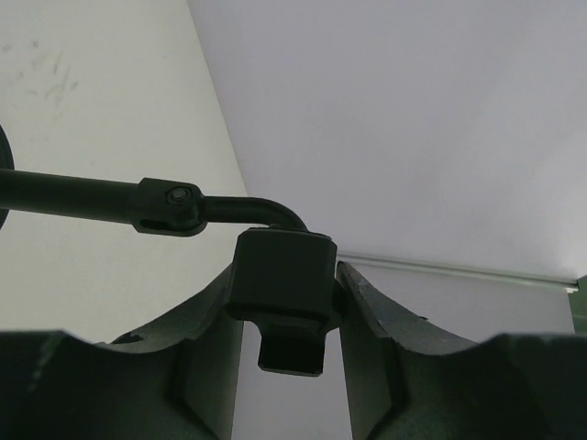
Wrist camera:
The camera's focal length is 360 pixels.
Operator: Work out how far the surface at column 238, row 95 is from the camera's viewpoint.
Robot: 56.8 cm
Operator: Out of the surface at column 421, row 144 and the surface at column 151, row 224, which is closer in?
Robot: The surface at column 151, row 224
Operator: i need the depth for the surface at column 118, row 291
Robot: 37.0 cm
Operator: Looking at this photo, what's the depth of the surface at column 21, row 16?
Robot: 22.8 cm
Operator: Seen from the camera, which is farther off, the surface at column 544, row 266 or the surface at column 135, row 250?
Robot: The surface at column 544, row 266
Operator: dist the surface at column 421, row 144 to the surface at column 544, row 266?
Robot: 64.5 cm
